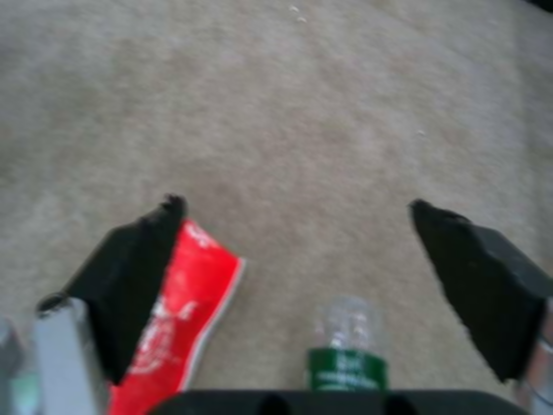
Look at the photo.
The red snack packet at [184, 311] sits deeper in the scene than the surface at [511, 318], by 5.6 in.
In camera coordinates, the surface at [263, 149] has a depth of 13.7 in.
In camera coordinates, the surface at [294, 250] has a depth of 11.5 in.
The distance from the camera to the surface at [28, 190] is 10.6 in.
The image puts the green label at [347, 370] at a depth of 7.3 in.
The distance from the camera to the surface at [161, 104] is 13.8 in.
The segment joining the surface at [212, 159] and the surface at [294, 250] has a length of 4.9 in.
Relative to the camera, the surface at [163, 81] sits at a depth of 14.5 in.
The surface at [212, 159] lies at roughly 12.8 in from the camera.
